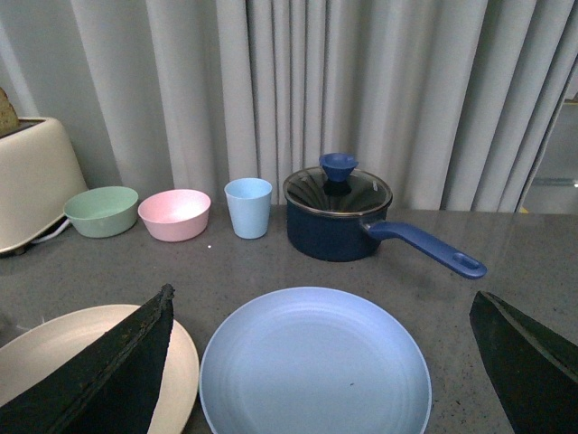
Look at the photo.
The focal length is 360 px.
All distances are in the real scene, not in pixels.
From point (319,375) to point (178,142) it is four hundred sixty-two millimetres.
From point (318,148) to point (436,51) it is two hundred forty-three millimetres.
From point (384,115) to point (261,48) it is two hundred thirty-three millimetres.
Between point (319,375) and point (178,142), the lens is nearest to point (319,375).
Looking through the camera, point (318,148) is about six hundred forty-four millimetres away.
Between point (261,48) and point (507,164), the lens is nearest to point (261,48).
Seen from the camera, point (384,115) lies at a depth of six hundred eighteen millimetres.
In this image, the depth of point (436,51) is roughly five hundred seventy-two millimetres.
